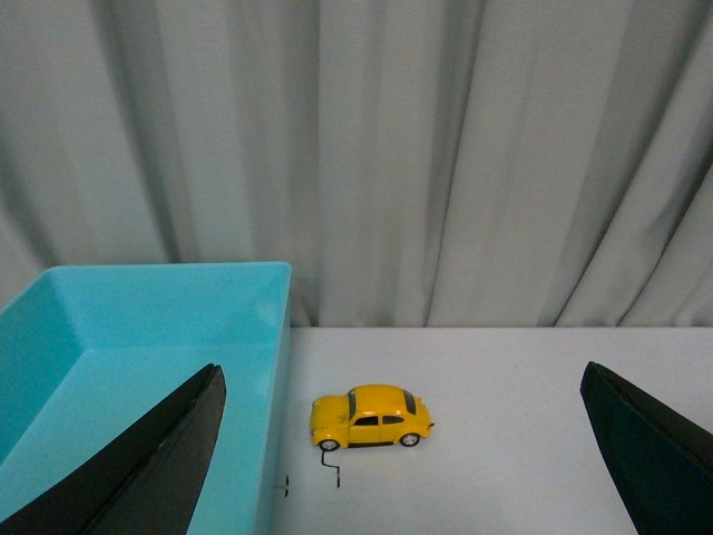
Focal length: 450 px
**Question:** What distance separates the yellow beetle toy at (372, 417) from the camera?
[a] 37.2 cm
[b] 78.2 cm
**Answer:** a

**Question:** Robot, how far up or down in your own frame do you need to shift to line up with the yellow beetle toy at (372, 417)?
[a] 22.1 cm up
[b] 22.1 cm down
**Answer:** b

